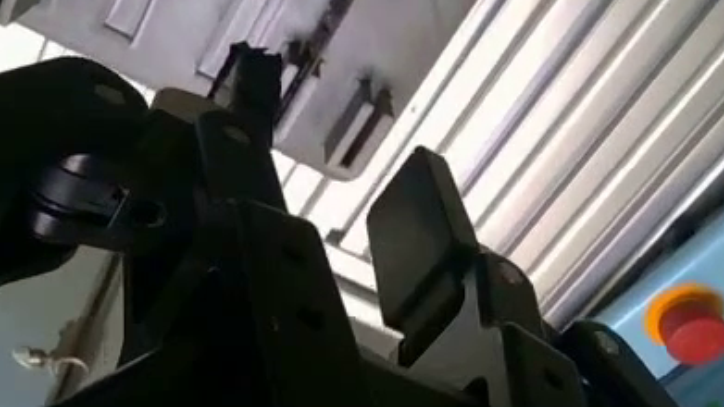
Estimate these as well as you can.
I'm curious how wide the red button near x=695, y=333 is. In reality, the red button near x=695, y=333 is 1.1 inches wide.
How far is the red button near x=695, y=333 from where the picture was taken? The red button near x=695, y=333 appears at a camera distance of 13.0 inches.
